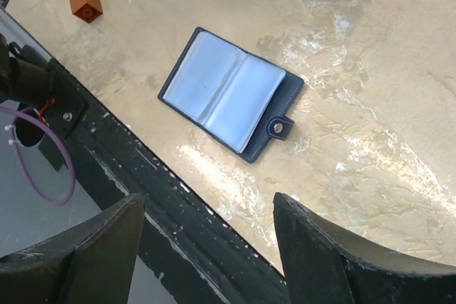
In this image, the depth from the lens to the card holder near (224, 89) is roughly 0.350 meters.
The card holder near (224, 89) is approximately 0.099 meters in width.
